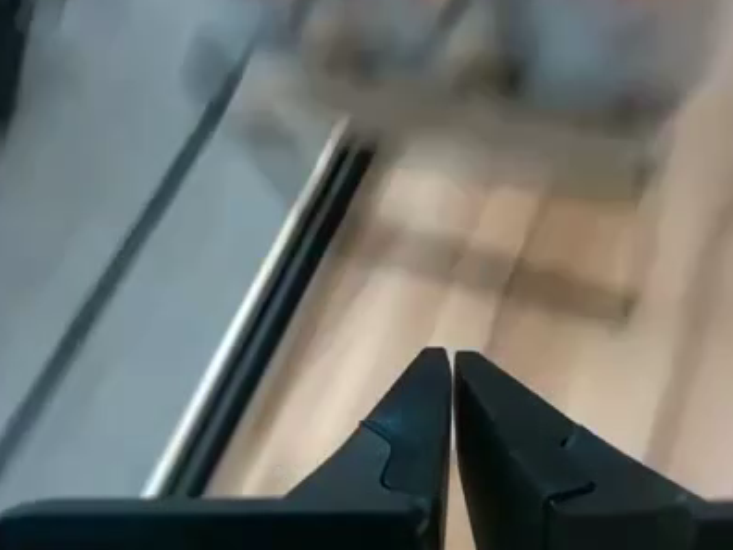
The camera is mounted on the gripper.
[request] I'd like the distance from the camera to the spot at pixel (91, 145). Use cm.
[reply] The spot at pixel (91, 145) sits about 193.2 cm away.
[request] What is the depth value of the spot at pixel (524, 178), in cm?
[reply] Roughly 39.6 cm.
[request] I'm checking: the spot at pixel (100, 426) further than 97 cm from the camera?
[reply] Yes
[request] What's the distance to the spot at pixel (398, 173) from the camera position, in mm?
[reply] The depth is 433 mm.
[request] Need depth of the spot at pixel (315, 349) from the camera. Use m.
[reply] 0.394 m.
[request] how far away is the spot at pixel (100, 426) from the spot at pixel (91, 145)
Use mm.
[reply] About 934 mm apart.
